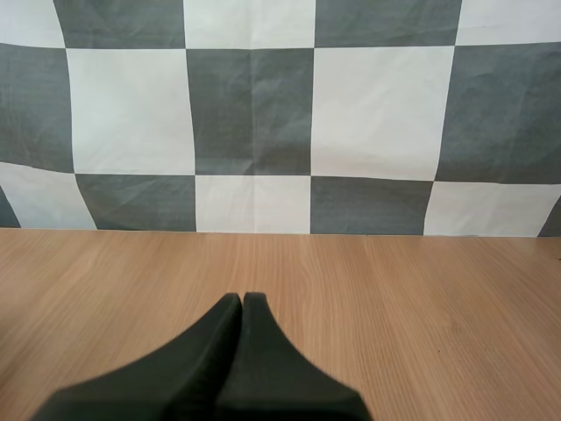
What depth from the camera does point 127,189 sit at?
1.519ft

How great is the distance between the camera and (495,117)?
1.287 ft

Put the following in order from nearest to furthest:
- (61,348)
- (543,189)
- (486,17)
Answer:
(61,348)
(486,17)
(543,189)

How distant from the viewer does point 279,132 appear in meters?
0.44

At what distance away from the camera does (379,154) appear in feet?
1.41

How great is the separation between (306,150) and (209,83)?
5.78 inches

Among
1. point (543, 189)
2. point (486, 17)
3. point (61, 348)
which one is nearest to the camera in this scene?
point (61, 348)

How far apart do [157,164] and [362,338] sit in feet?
1.10

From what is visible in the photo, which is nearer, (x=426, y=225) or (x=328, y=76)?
(x=328, y=76)

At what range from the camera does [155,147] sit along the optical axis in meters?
0.45

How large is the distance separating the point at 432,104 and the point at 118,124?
15.52 inches

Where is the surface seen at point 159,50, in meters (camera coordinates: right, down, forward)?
(-0.150, -0.201, 0.413)

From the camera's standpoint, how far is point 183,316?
327 millimetres

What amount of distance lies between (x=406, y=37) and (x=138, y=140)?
353 mm

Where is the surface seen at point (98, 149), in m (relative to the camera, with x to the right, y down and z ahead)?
(-0.245, -0.086, 0.449)

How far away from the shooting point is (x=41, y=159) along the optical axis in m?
0.46

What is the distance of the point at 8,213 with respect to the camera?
524 millimetres

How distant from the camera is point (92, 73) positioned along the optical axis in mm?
427

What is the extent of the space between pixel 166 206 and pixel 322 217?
8.43 inches

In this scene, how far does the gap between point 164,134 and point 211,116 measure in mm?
68

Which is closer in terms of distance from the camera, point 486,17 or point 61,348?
point 61,348

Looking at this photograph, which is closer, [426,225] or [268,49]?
[268,49]

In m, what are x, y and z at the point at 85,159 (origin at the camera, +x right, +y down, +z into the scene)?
(-0.264, -0.074, 0.451)
